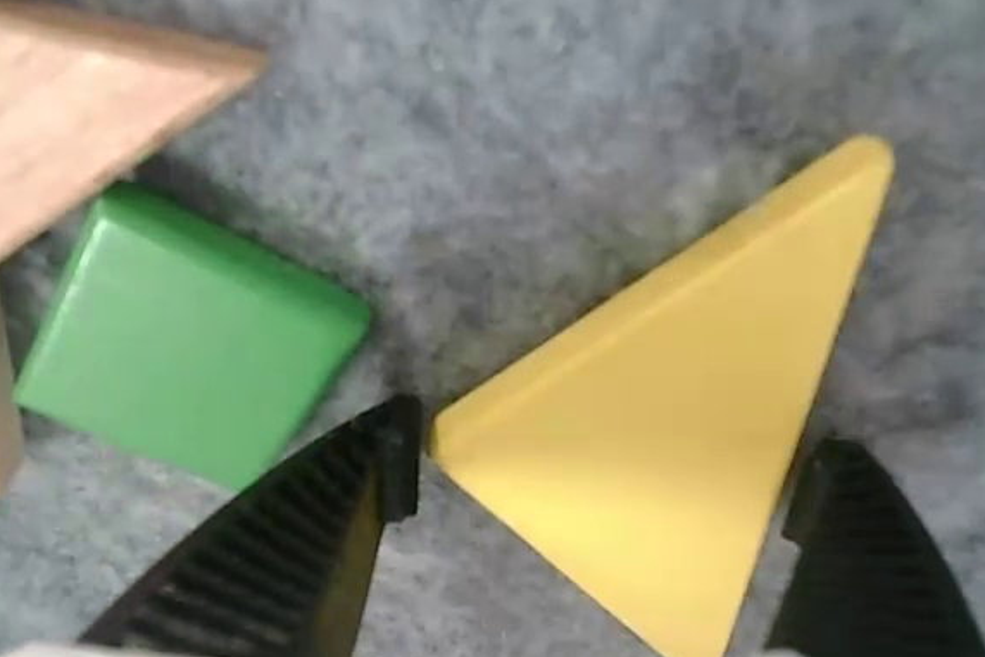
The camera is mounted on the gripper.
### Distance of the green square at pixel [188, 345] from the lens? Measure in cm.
9.9

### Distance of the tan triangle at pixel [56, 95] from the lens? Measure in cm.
8.3

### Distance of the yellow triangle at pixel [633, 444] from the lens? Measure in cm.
10.5

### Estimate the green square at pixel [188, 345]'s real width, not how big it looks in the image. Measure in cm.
3.4

